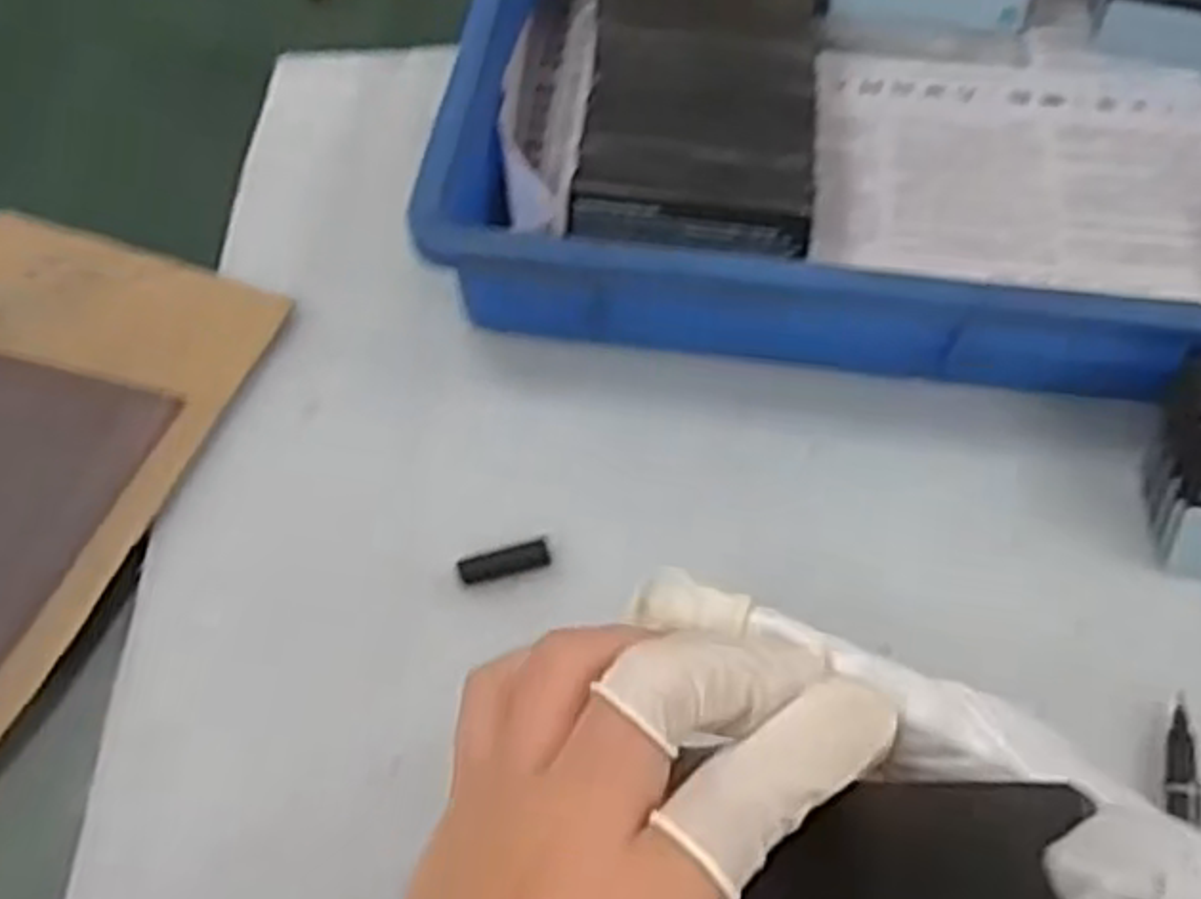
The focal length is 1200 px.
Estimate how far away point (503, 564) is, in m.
0.381
